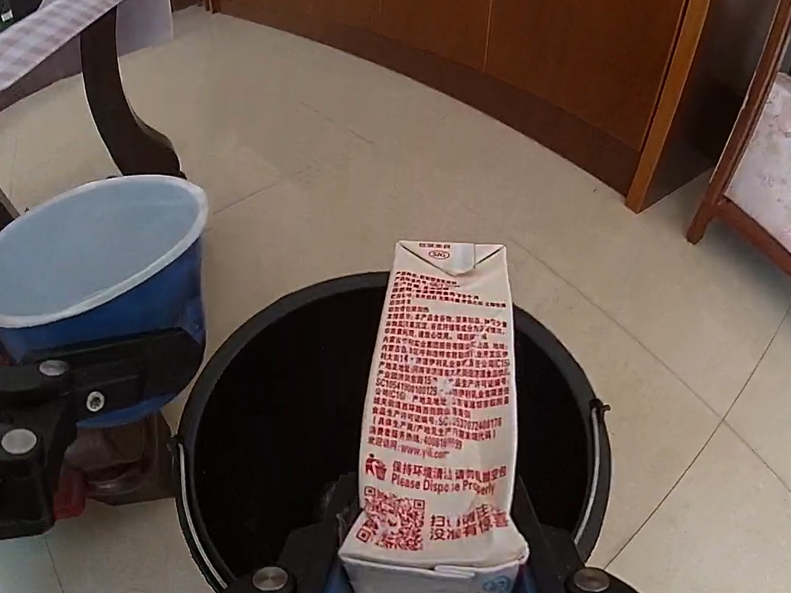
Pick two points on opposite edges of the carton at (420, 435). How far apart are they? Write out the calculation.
Real size ≈ 3.3 cm
Endpoints: (361, 433), (516, 439)
Apparent size = √((516 - 361)² + (439 - 433)²) = 155 px
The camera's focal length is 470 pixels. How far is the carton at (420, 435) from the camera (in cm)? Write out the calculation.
Distance from the camera = focal length × real size / apparent size = 470 × 3.3 / 155 = 10.0 cm
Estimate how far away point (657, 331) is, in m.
0.60
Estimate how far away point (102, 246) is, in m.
0.14
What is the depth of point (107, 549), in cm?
41.0
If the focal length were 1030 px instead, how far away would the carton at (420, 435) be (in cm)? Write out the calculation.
Distance from the camera = focal length × real size / apparent size = 1030 × 3.3 / 155 = 21.9 cm
